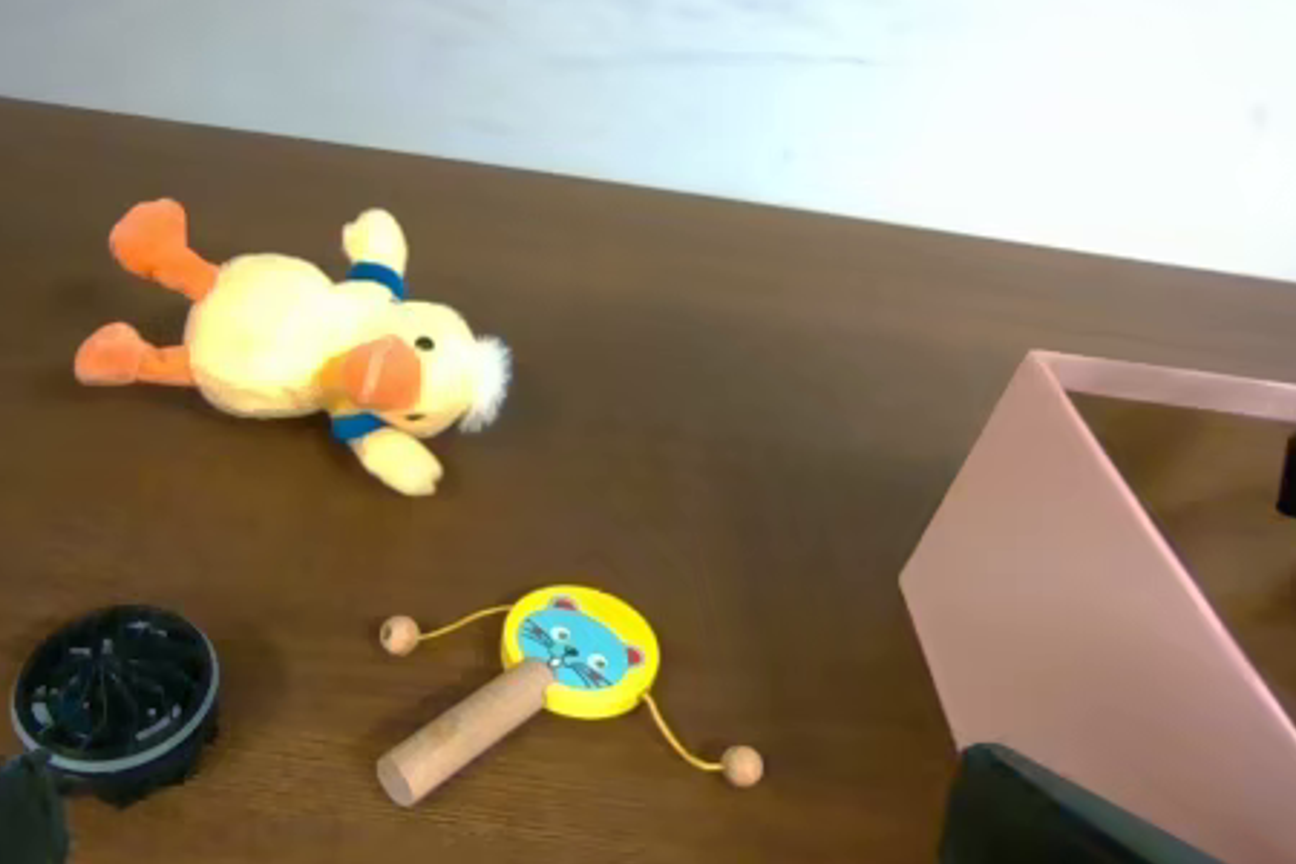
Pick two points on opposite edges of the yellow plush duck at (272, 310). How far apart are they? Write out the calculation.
Actual size ≈ 15.3 cm
Opposite edges: (115, 256), (504, 390)
Apparent size = √((504 − 115)² + (390 − 256)²) = 411 px
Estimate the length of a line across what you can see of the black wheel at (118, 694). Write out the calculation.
Actual size ≈ 5.4 cm
Opposite edges: (56, 632), (194, 770)
Apparent size = √((194 − 56)² + (770 − 632)²) = 195 px
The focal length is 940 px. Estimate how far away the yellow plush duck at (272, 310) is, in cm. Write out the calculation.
Distance from the camera = focal length × actual size / apparent size = 940 × 15.3 / 411 = 35.0 cm
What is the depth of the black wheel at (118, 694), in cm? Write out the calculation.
Distance from the camera = focal length × actual size / apparent size = 940 × 5.4 / 195 = 26.0 cm
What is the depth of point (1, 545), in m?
0.304
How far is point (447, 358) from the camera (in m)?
0.342
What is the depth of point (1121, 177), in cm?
57.6
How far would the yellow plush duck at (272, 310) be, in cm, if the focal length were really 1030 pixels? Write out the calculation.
Distance from the camera = focal length × actual size / apparent size = 1030 × 15.3 / 411 = 38.3 cm
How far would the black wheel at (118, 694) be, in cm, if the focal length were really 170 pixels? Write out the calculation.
Distance from the camera = focal length × actual size / apparent size = 170 × 5.4 / 195 = 4.7 cm
